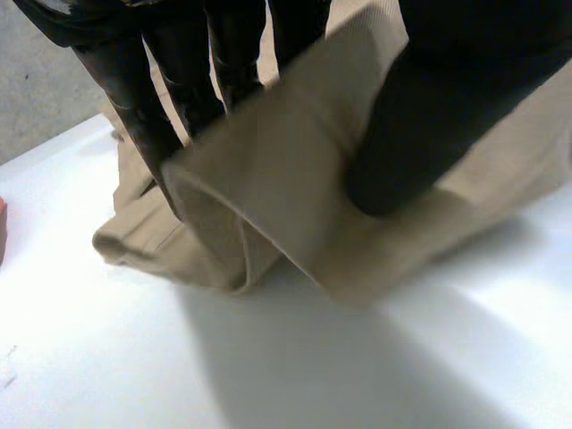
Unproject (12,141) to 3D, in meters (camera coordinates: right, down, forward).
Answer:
(-0.480, -0.133, 0.607)

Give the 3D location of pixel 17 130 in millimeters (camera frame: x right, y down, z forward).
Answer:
(-469, -151, 605)

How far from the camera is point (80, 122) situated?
2.124ft

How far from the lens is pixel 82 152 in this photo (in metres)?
0.448

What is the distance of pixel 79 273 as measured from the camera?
0.739ft

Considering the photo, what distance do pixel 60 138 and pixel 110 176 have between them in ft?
1.122

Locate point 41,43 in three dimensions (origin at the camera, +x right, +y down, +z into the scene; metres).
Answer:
(-0.408, -0.290, 0.578)

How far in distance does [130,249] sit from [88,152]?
10.90 inches

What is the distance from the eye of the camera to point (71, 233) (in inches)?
10.72

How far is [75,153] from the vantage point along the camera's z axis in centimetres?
45.8

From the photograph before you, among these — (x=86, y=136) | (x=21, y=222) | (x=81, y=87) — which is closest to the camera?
(x=21, y=222)

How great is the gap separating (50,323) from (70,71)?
57.9 centimetres

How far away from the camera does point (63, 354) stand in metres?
0.176

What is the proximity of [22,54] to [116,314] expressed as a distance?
1.993 feet

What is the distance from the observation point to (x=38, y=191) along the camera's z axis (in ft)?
1.255

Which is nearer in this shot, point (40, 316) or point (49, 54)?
point (40, 316)

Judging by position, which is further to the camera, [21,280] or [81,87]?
[81,87]

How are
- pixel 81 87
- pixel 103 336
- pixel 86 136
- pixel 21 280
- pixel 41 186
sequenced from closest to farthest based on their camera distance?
pixel 103 336
pixel 21 280
pixel 41 186
pixel 86 136
pixel 81 87

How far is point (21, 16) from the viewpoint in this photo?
555 mm

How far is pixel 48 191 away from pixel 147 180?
0.488ft

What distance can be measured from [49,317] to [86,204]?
0.445ft

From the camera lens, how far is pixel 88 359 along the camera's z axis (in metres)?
0.170
